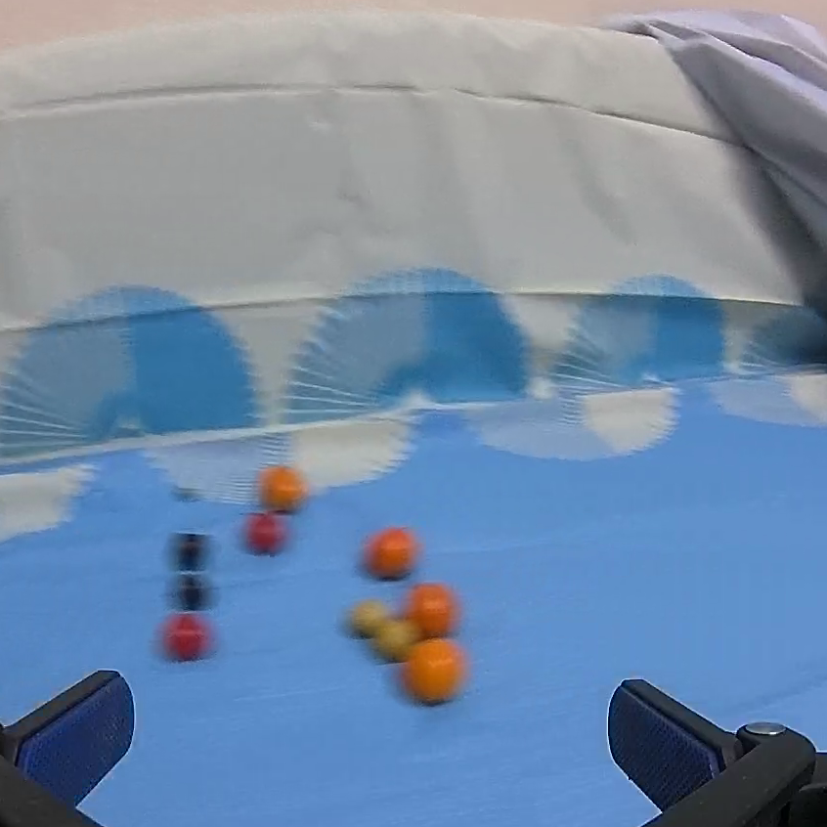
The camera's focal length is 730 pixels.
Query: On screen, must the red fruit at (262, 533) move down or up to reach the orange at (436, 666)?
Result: Down
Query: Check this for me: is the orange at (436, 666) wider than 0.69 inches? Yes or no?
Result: Yes
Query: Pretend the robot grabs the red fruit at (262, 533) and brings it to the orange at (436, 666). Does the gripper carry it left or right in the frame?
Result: Right
